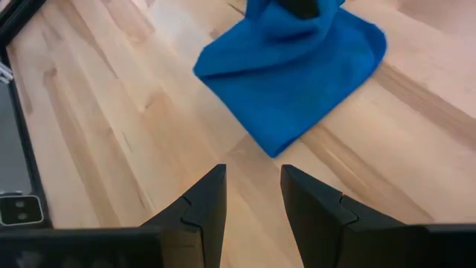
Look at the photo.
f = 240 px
**Estimate how far the blue towel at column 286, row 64 sits to the left or right of the gripper tips.
A. 0.04 m to the right
B. 0.04 m to the left**
A. 0.04 m to the right

**Along the direction of approach, how far does the blue towel lie ahead of the tips?
A. 0.16 m
B. 0.07 m
C. 0.03 m**
A. 0.16 m

**Tell me whether the hand should shift up or down, as the wrist camera sees it, to point at the blue towel.
A. down
B. up**
B. up

